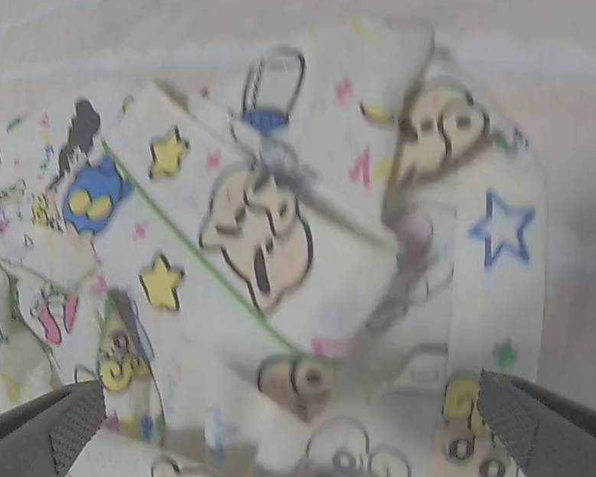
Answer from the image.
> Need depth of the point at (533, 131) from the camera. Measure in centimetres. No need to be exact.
about 14 centimetres
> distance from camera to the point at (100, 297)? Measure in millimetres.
about 188 millimetres
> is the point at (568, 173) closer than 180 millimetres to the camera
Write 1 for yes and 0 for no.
1
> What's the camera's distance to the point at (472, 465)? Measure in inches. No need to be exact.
about 5 inches
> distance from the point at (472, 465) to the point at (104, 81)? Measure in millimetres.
about 298 millimetres
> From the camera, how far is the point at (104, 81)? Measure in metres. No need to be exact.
about 0.25 metres
